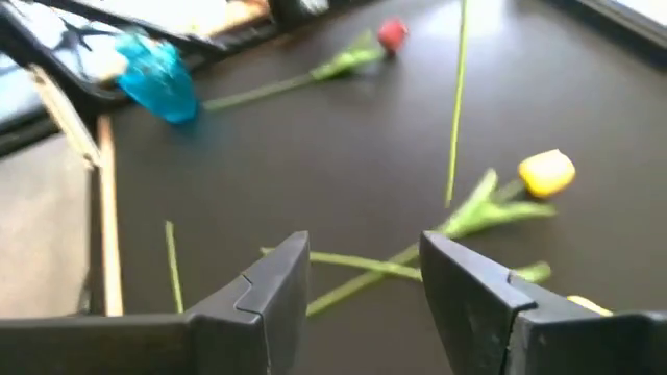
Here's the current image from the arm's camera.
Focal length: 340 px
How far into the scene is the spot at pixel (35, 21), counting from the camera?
Approx. 46.6 centimetres.
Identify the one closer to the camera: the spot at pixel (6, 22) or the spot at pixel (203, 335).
The spot at pixel (203, 335).
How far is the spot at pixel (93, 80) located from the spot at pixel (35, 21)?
Approx. 9.9 centimetres.
